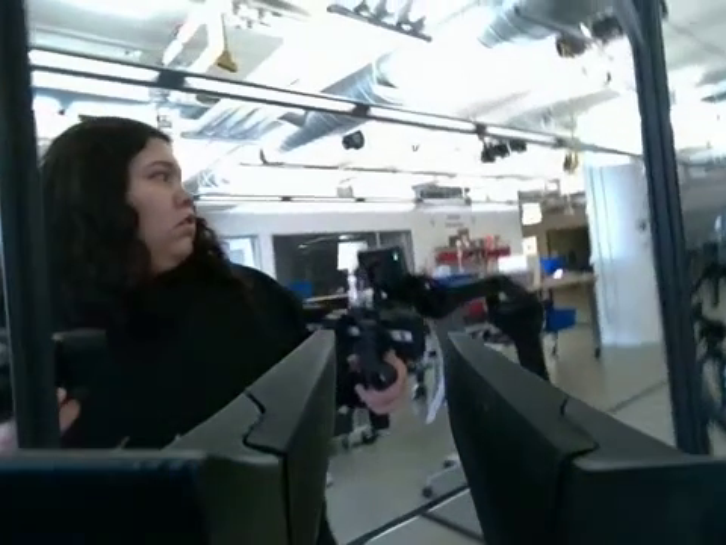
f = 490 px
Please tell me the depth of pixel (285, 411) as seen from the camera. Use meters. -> 0.069
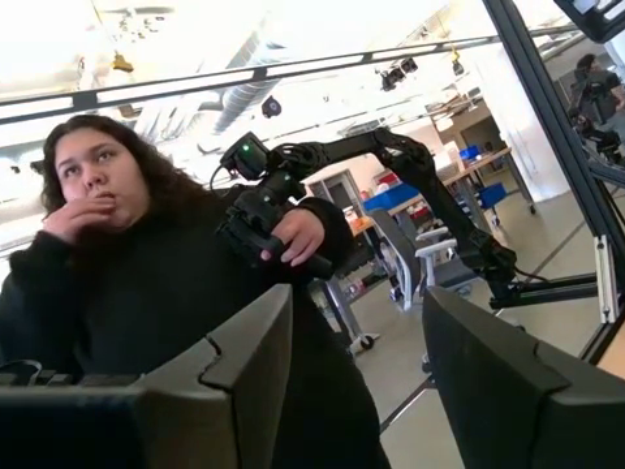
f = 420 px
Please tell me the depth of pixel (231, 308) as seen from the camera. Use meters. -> 0.586
